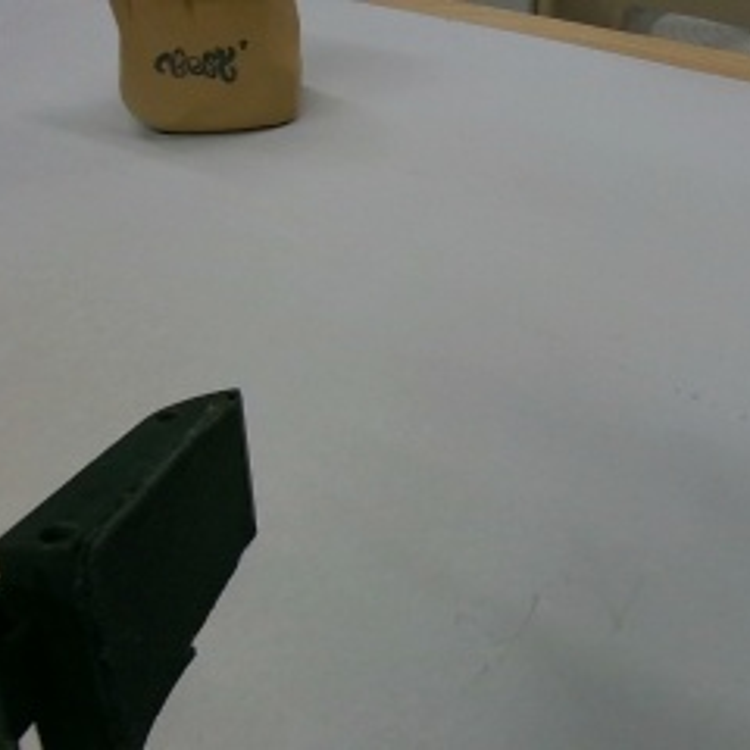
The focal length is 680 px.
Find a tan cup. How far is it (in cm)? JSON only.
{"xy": [210, 51], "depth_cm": 27.5}
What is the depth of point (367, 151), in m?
0.294
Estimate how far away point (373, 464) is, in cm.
17.6
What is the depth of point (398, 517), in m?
0.165
